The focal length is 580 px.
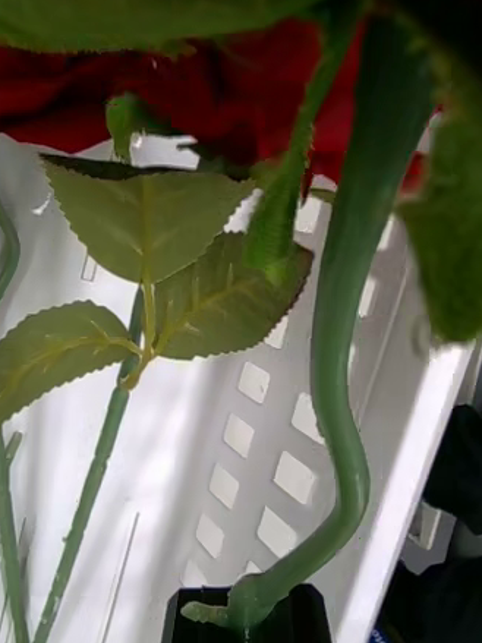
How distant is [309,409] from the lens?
0.22 meters

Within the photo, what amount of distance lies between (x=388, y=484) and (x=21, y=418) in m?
0.14

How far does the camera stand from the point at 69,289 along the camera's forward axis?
0.745ft

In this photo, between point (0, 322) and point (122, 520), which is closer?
point (0, 322)

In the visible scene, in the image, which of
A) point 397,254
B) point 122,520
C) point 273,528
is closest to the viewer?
point 397,254

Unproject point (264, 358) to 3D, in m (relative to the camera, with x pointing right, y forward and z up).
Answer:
(0.010, 0.250, -0.016)

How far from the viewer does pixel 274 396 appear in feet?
0.79

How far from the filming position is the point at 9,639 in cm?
25.1

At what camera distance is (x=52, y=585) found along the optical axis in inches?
10.06

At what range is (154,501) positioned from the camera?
271mm

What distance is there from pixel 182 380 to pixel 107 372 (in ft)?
0.12

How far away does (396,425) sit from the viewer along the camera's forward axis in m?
0.19

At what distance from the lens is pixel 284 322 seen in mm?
242

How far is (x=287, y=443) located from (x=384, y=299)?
7.1 centimetres

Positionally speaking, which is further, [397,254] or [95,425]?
[95,425]

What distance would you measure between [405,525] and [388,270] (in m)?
0.09

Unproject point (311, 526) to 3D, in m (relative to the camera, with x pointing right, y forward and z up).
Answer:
(0.026, 0.214, -0.076)
